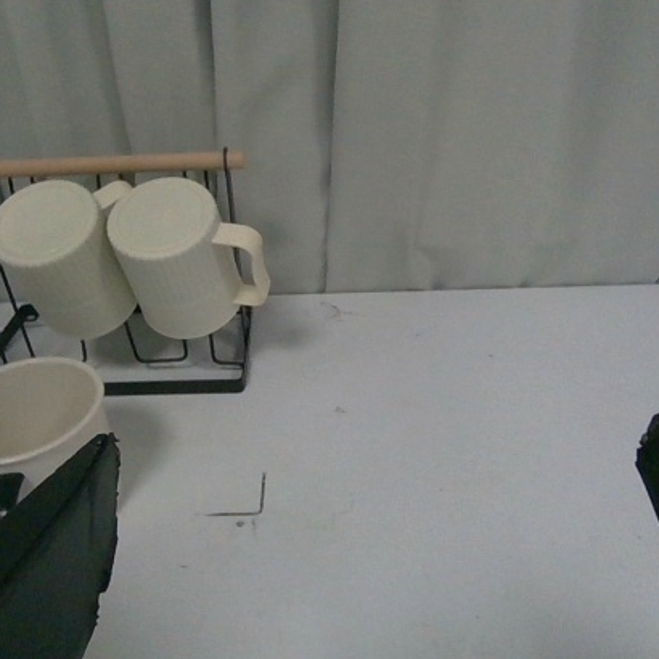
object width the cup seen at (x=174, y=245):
9 centimetres
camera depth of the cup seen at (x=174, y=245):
42 centimetres
